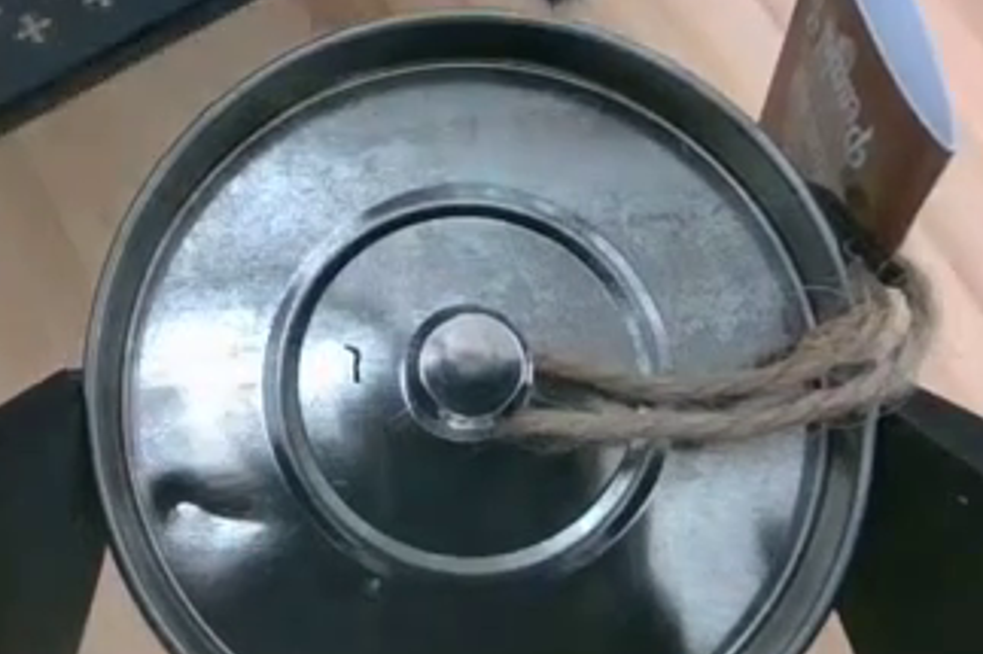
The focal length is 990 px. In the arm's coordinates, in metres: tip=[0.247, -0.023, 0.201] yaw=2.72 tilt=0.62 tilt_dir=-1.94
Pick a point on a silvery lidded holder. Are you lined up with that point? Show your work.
Silvery lidded holder: at (470, 393)
Where the gripper would land if lowered straight down: (447, 398)
Offset right in the picture ≈ 0.001 m
Offset up in the picture ≈ -0.001 m
Picture right, in the arm's axes = (cos(yaw), sin(yaw)) = (cos(2.72), sin(2.72)) = (-0.912, 0.409)
Picture up, in the arm's axes = (-sin(yaw), cos(yaw)) = (-0.409, -0.912)
Move = offset right · picture right + offset up · picture up = 0.001 · (-0.912, 0.409) + (-0.001) · (-0.409, -0.912) = (-0.001, 0.001) m
Goal = tip + move = (0.247, -0.023) + (-0.001, 0.001) = (0.246, -0.022) m
Length of the move = √((-0.001)² + 0.001²) = 0.001 m
Lined up (within 0.02 m)? 0.001 < 0.02, so yes
